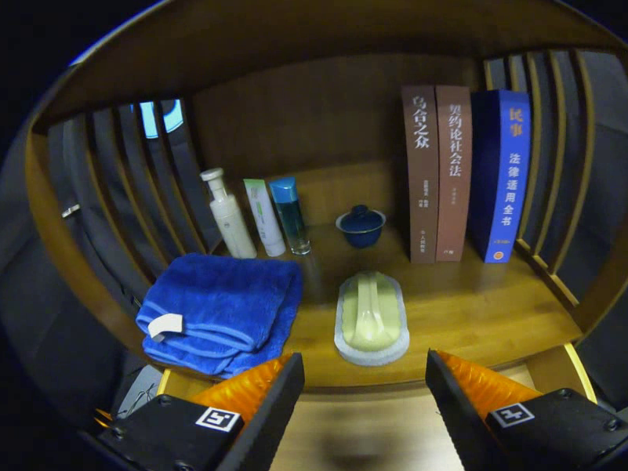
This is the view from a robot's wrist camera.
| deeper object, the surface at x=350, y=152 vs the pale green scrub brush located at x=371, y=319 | the surface at x=350, y=152 |
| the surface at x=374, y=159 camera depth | 406 mm |
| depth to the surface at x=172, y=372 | 245 mm |
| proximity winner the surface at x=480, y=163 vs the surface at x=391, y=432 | the surface at x=391, y=432 |
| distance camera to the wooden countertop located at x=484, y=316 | 216 mm |
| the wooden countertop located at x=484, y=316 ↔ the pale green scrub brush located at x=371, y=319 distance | 133 mm |
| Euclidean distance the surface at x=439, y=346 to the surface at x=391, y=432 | 138 mm |
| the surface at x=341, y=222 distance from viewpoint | 387 mm |
